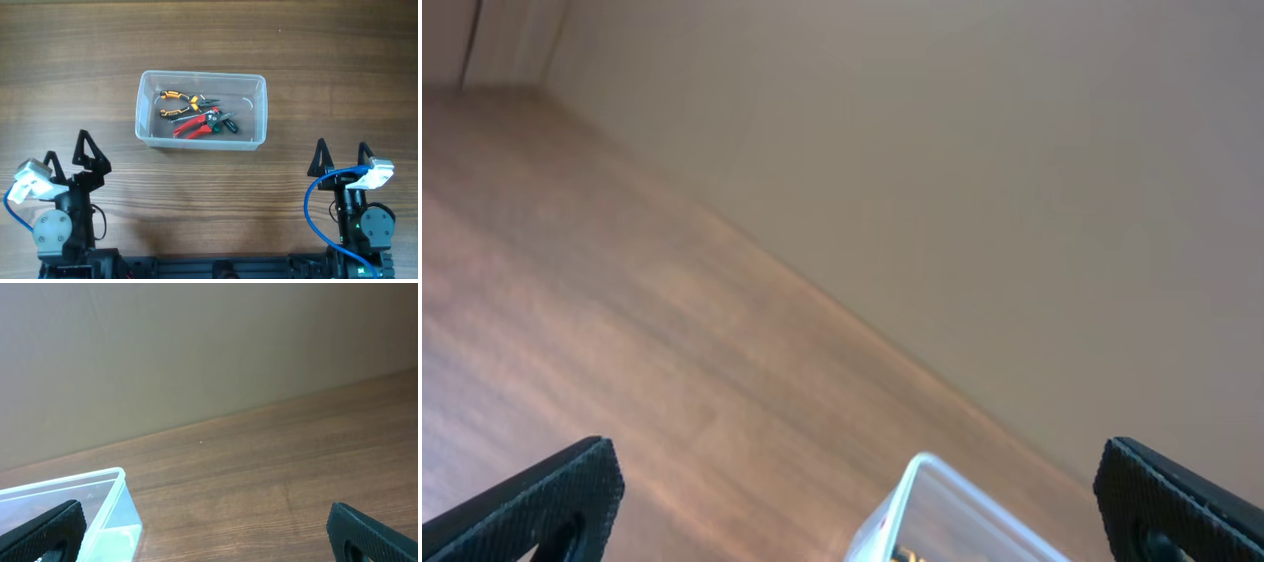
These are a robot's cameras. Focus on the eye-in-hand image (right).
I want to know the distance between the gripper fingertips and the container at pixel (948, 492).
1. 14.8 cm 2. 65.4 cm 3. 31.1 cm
3
